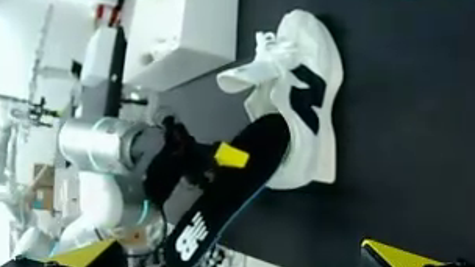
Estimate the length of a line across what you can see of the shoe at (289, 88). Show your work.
Physical span ≈ 25.5 cm
Edges: (262, 32), (333, 180)
Apparent span = √((333 − 262)² + (180 − 32)²) = 164 px
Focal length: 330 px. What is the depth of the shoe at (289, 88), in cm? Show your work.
Depth = focal length × physical span / apparent span = 330 × 25.5 / 164 = 51.3 cm
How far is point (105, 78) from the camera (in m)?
1.790
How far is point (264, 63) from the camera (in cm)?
46.4
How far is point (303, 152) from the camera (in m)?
0.444
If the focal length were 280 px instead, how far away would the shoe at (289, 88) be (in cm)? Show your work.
Depth = focal length × physical span / apparent span = 280 × 25.5 / 164 = 43.5 cm
